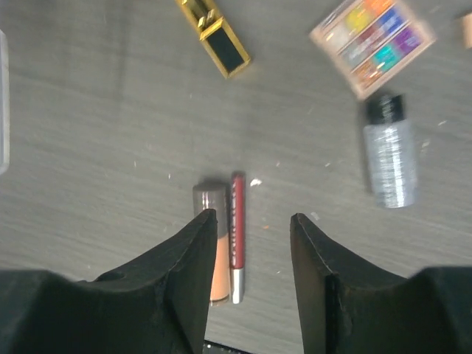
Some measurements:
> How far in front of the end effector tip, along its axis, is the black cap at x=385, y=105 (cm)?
About 12.0 cm.
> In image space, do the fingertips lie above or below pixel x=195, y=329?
Above.
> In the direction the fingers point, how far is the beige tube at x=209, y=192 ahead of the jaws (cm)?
About 9.1 cm.
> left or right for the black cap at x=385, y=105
Right.
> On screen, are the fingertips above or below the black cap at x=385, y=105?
Below.
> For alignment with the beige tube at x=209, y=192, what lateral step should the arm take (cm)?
Left by 4.0 cm.
